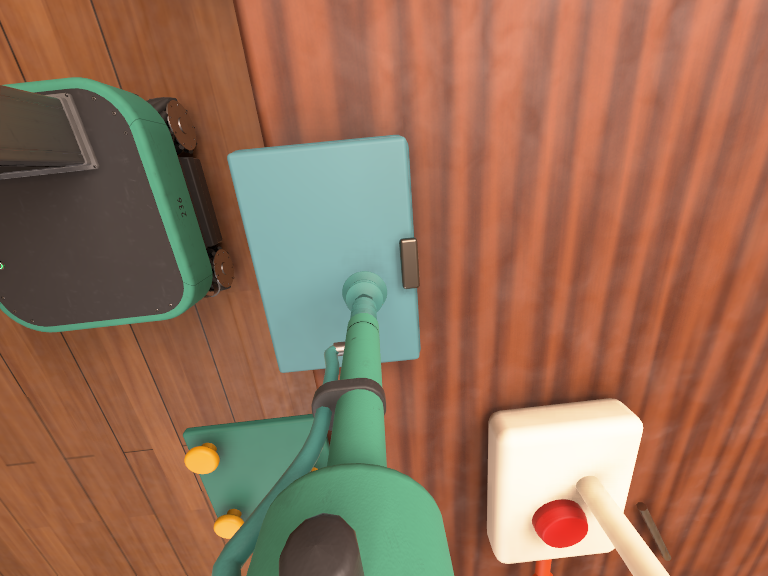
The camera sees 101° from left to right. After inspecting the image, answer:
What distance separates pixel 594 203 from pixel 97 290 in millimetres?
1028

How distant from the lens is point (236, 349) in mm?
1143

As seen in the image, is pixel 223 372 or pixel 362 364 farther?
pixel 223 372

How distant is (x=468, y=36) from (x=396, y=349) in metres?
0.27

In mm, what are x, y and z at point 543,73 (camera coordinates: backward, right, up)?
(-258, 131, 176)

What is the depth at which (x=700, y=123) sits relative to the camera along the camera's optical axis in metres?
0.28

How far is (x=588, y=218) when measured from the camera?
30.1 cm

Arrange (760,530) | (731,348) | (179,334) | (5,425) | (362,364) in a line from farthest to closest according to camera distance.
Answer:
(5,425)
(179,334)
(760,530)
(731,348)
(362,364)

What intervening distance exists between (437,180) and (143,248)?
77.2 cm

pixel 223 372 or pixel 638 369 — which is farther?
pixel 223 372

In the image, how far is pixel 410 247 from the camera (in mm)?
256

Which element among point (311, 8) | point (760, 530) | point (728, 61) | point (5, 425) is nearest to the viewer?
point (311, 8)

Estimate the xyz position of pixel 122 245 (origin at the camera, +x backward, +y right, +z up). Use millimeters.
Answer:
(-742, -616, 100)

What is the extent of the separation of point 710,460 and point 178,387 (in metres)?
1.44

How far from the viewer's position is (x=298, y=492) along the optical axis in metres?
0.07

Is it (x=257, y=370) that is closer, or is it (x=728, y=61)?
(x=728, y=61)

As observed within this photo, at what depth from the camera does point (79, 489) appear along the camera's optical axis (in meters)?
1.34

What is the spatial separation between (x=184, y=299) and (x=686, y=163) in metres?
0.94

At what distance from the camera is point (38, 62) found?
2.710 feet

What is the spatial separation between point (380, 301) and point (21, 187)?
949 millimetres

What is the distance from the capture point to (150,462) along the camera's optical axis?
4.294 feet

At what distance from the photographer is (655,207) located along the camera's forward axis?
0.985ft

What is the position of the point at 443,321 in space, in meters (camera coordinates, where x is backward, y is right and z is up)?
(-0.333, 0.063, -0.035)
